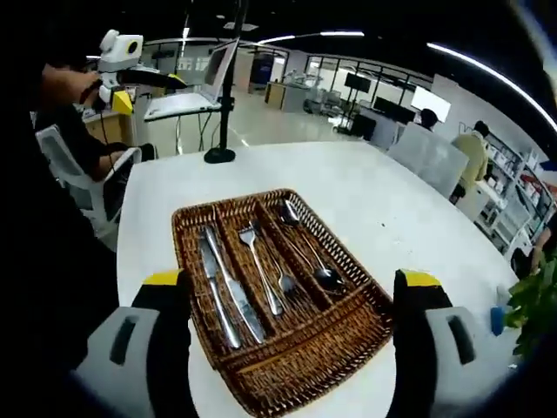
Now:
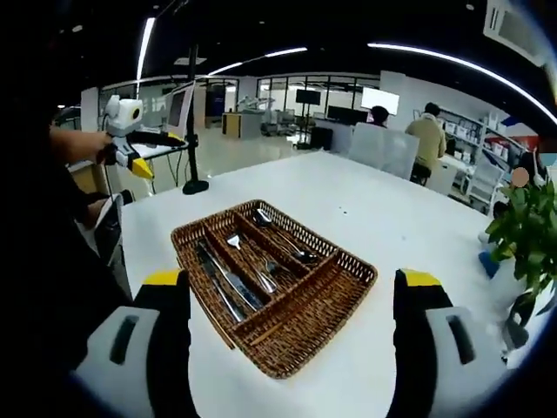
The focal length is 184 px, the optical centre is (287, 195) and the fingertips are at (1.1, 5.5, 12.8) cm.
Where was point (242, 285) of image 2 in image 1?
[245, 299]
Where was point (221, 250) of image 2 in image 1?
[229, 247]
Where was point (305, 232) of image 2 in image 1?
[336, 245]
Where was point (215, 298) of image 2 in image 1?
[208, 306]
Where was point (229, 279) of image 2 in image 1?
[230, 288]
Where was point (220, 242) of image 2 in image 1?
[230, 237]
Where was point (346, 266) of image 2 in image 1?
[371, 300]
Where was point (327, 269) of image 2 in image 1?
[350, 300]
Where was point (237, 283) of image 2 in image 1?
[239, 296]
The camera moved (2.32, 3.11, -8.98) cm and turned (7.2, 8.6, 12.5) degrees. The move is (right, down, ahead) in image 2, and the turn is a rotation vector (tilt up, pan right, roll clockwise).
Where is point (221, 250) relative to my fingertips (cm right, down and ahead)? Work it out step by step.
Match in image 1: (229, 247)
Lens distortion: small
With the camera's turn undone = (229, 247) rotated by (-7.2, -8.6, -12.5) degrees = (210, 293)
Parallax in y = 293 - 250 = 43 px
Pixels from centre = 293 - 195 = 98 px
Depth = (focal length * move down - pixels from centre * move ahead) / parallax = (184 * 3.11 - 98 * (-8.98)) / 43 = (572.24 - (-880.04)) / 43 = 1452.28 / 43 = 33.8 cm
Right of the camera ~ -13.1 cm
Down from the camera ~ 11.0 cm
Offset = (right, down, depth) - fingertips = (-13.1, 11.0, 33.8) - (1.1, 5.5, 12.8) = (-14.2, 5.5, 21.0) cm
Would the fingertips close on that exact spot? no
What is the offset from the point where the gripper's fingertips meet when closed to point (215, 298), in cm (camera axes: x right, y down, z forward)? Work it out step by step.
Match in image 1: (208, 306)
Lens distortion: too large to triangulate
Depth by eye ~ 26.3 cm
Right of the camera ~ -12.4 cm
Down from the camera ~ 17.8 cm
Offset = (right, down, depth) - fingertips = (-12.4, 17.8, 26.3) - (1.1, 5.5, 12.8) = (-13.5, 12.3, 13.5) cm
Would the fingertips close on that exact spot? no
